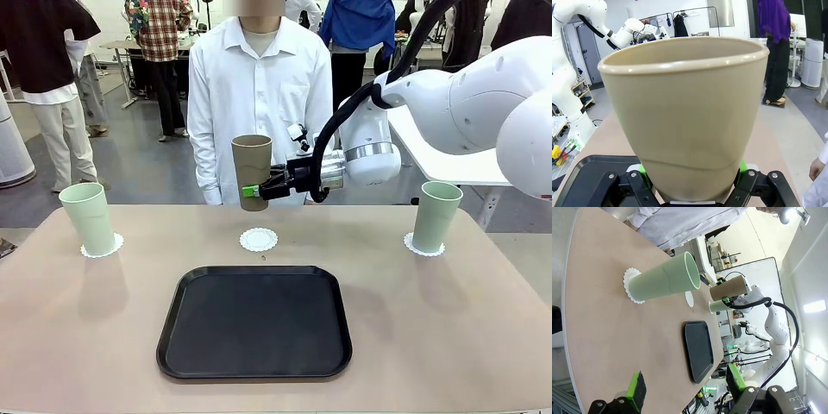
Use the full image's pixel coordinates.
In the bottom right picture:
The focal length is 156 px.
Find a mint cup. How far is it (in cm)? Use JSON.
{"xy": [665, 279], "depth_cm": 31.9}
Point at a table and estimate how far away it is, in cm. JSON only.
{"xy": [616, 336], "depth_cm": 29.8}
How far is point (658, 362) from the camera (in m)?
0.411
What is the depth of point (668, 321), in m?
0.517
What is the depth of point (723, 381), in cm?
105.8
